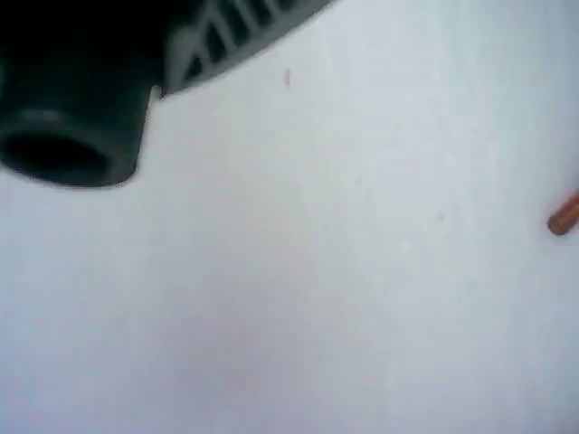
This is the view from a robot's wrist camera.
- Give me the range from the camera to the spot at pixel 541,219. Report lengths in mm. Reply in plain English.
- By my estimate, the spot at pixel 541,219 is 244 millimeters from the camera.
